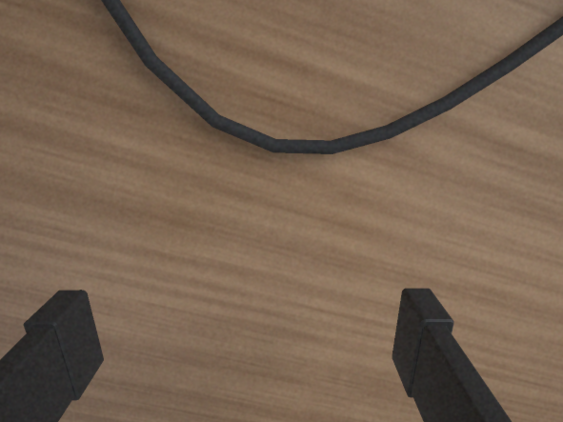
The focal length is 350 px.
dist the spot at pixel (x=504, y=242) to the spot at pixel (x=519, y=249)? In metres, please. roughly 0.007 metres
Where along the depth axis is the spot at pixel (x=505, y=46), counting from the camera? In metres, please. roughly 0.108 metres
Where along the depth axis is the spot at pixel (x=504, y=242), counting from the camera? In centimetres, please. roughly 13.0 centimetres
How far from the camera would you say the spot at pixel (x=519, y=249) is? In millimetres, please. roughly 131 millimetres
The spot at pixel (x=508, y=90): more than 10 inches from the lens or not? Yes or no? no
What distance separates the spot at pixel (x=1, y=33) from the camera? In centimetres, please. roughly 10.6 centimetres
